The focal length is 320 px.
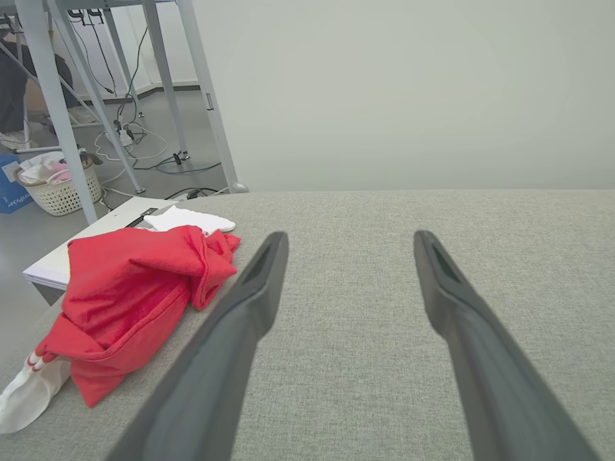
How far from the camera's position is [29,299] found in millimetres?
930

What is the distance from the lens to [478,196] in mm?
421

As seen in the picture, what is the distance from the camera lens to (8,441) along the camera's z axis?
23.5 cm

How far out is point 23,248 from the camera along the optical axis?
3.745ft

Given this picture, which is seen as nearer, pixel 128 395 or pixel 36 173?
pixel 128 395

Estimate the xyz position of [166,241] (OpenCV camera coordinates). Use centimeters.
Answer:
(-12.7, 1.0, 29.6)

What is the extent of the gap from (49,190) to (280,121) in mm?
1045

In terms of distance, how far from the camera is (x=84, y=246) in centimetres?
33.5

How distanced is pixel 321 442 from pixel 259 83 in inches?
23.98

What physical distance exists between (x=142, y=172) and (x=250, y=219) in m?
1.357

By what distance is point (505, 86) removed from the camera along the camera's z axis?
0.522 meters

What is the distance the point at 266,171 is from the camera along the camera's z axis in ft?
2.461

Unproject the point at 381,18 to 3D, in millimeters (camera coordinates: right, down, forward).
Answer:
(125, -361, 503)

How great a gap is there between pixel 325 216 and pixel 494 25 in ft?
1.432

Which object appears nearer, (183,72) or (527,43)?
(527,43)

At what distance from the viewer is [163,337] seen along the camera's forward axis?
26.6 centimetres

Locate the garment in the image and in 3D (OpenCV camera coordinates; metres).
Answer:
(128, 294), at (-0.144, 0.051, 0.265)

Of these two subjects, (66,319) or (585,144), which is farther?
(585,144)
